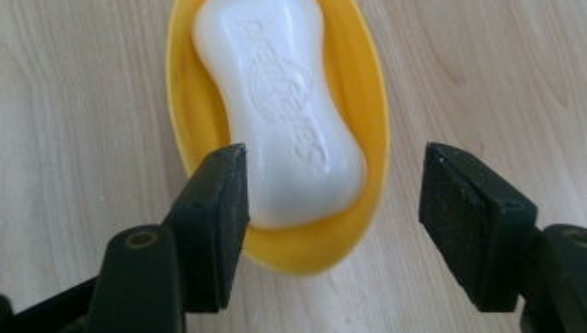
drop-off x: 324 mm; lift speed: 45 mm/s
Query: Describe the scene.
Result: A white bar of soap with raised lettering lies in an oval yellow dish. The dish rests on a light wood-grain surface. Two black gripper fingers reach in from the bottom of the view, open and apart.
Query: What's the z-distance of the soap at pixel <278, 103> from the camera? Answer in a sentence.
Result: I'd say 12.8 cm.
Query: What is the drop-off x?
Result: The drop-off x is 324 mm.
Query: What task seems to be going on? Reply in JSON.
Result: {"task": "approaching the soap or its dish, possibly to grasp it", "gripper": "open"}
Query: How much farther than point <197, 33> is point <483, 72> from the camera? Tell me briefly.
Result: by 6.9 cm
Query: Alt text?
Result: A white bar of soap sits in a yellow dish on a wood-grain surface, with black gripper fingers in front.
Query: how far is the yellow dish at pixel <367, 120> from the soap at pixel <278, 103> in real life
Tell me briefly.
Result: About 3.5 cm.
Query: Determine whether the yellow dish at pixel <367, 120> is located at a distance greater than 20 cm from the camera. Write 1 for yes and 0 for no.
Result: 0
